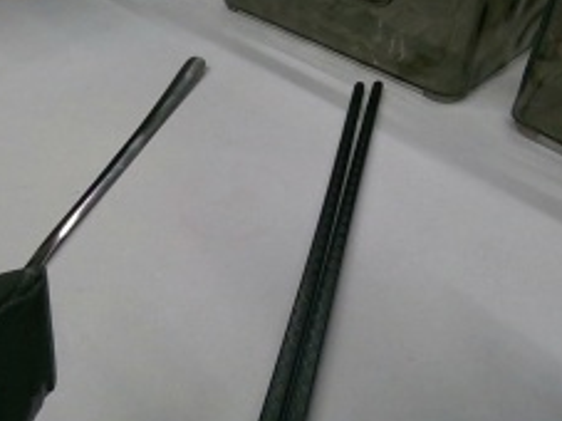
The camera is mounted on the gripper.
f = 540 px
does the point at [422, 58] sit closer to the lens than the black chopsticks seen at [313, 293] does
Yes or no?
no
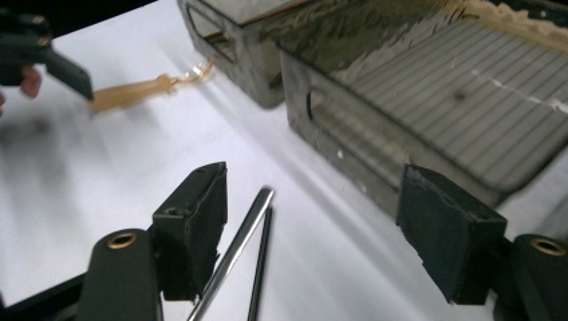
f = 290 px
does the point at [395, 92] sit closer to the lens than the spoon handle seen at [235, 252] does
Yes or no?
no
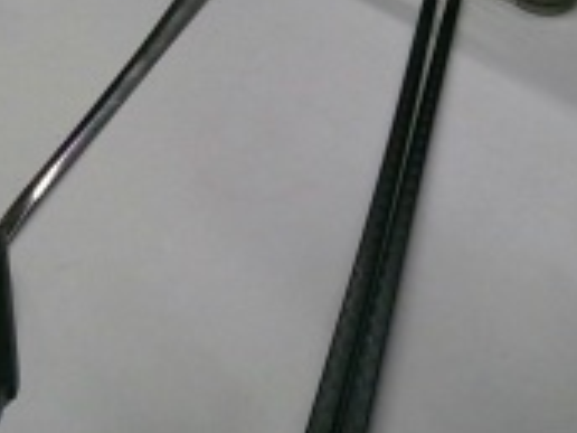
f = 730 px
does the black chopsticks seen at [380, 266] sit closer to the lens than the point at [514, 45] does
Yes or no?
yes
